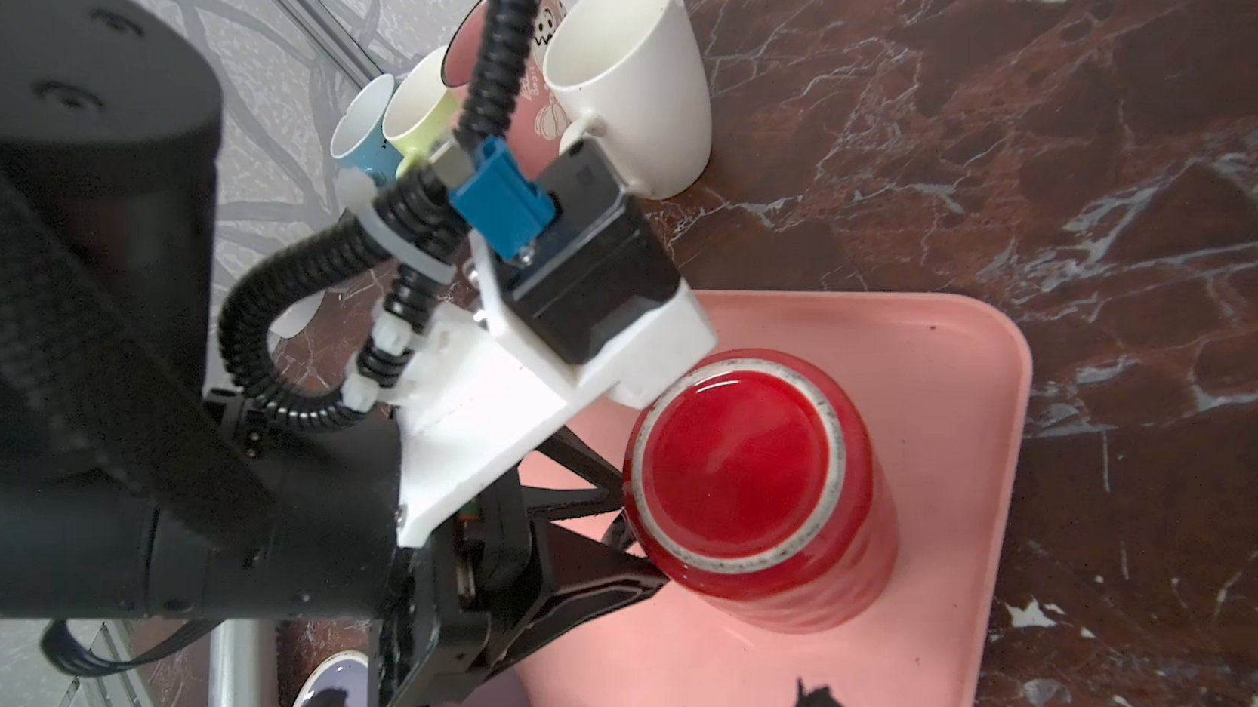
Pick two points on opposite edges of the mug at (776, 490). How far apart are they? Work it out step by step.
Real size ≈ 7.4 cm
Opposite edges: (666, 574), (864, 424)
Size in the image = √((864 − 666)² + (574 − 424)²) = 248 px
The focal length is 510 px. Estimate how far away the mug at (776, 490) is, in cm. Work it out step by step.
Distance = focal length × real size ÷ size in the image = 510 × 7.4 ÷ 248 = 15.2 cm
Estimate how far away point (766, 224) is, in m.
0.301
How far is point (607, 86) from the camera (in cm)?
27.2
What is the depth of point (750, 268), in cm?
29.6
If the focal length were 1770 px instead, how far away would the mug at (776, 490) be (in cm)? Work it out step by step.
Distance = focal length × real size ÷ size in the image = 1770 × 7.4 ÷ 248 = 52.8 cm
